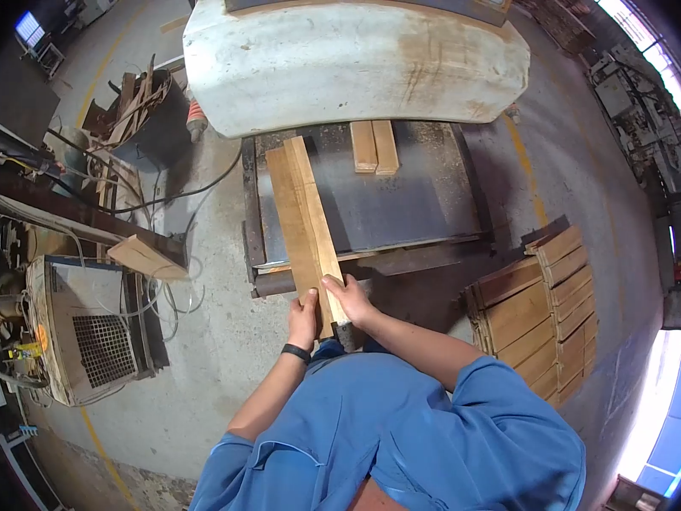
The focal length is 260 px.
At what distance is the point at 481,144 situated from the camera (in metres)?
1.736

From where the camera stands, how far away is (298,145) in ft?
2.047

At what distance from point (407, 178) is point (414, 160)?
67 mm

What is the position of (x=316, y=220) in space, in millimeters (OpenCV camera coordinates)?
(-53, -78, 580)

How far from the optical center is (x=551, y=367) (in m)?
1.105

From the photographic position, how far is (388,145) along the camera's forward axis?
647 millimetres

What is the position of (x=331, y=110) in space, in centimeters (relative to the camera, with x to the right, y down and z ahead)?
(-1.9, -32.7, 52.4)

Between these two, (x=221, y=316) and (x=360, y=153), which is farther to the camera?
(x=221, y=316)

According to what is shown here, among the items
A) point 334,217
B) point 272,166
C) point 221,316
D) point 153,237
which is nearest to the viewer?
point 272,166

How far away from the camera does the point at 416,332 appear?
452 millimetres

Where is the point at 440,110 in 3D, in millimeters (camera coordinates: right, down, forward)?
(254, -374, 560)

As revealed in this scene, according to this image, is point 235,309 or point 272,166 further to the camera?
point 235,309

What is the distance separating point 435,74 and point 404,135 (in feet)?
0.966

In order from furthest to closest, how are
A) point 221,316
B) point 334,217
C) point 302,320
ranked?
point 221,316 → point 334,217 → point 302,320

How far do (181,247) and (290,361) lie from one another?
1333 millimetres

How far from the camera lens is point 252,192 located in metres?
0.637

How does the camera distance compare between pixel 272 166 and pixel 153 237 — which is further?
pixel 153 237

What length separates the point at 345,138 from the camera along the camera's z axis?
693 mm

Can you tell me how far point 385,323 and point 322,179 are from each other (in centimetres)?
40.4

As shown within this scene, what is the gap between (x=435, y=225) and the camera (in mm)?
684

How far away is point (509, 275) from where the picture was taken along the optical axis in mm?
1199

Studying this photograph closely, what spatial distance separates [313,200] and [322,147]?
0.653 ft

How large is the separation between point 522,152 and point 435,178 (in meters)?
1.819
